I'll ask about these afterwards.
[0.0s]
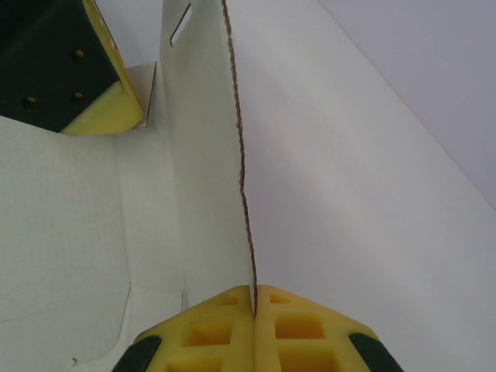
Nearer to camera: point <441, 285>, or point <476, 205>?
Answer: point <441, 285>
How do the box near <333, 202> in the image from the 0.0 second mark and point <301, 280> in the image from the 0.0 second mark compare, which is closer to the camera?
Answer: point <301, 280> in the image from the 0.0 second mark
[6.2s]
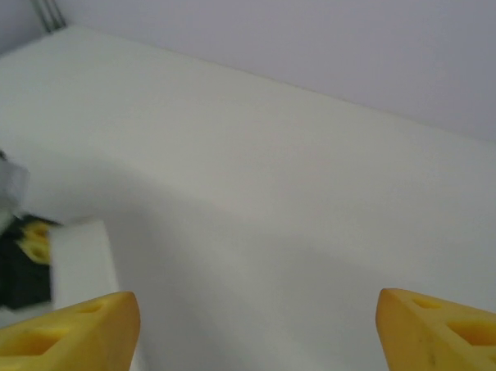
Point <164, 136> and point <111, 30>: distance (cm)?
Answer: 37.4
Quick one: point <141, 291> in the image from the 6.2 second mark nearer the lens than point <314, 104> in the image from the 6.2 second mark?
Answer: Yes.
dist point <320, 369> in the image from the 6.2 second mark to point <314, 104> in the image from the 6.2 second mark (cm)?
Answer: 39.8
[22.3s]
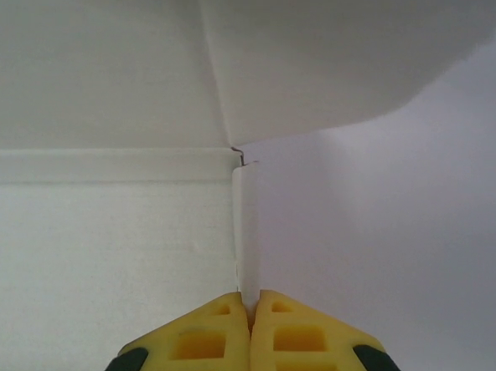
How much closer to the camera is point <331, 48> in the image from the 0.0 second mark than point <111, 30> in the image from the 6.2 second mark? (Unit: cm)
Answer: 24.3
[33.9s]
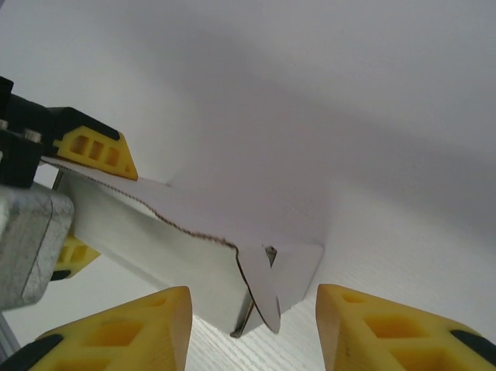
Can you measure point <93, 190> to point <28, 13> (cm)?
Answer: 45.6
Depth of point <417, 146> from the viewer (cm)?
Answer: 19.9
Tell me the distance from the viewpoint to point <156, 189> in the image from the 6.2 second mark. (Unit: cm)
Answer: 40.7
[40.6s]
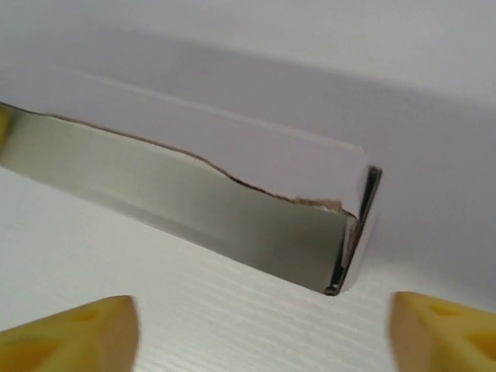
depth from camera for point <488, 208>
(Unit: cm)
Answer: 19.0
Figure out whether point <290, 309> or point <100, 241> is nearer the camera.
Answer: point <290, 309>
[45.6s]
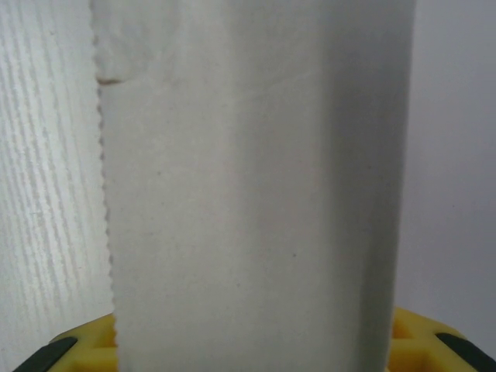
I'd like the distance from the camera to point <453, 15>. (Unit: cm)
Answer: 14.0
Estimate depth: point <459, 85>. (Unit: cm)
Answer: 14.6
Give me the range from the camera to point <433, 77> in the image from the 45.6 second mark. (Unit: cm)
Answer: 14.4
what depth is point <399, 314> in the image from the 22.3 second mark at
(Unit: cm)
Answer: 11.7
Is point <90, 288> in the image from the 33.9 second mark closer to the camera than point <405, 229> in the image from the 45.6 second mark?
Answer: No.
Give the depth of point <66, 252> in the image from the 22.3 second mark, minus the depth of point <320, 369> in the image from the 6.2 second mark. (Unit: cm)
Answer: -14.7
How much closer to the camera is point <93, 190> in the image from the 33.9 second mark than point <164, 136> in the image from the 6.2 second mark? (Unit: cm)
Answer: 32.0
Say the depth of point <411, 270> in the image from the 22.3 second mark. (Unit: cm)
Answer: 11.8
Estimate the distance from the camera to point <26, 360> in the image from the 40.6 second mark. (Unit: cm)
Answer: 7.5
